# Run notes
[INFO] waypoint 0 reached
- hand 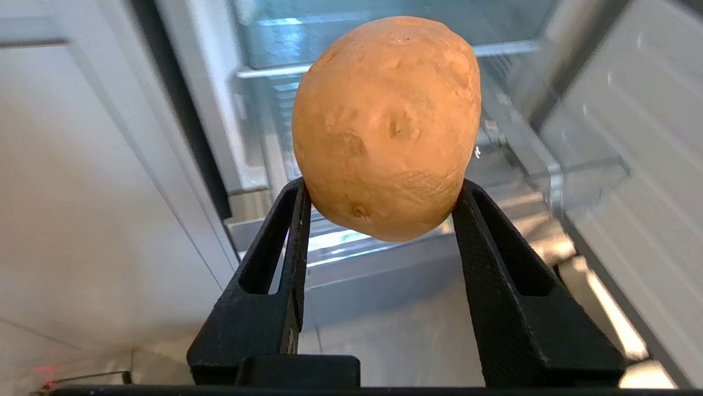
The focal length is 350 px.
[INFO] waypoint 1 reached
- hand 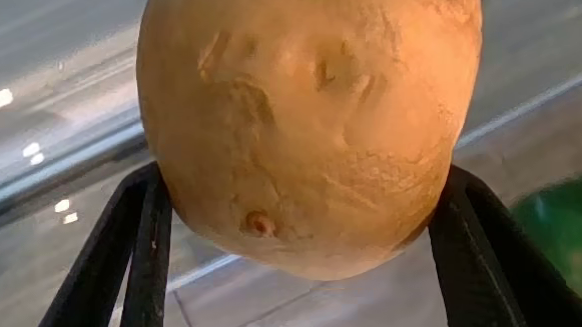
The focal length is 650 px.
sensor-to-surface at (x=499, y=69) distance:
0.27m
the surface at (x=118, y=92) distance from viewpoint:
0.23m
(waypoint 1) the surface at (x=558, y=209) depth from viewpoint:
0.18m
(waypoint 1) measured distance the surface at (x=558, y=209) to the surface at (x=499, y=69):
0.10m
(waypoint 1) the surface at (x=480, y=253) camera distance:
0.09m
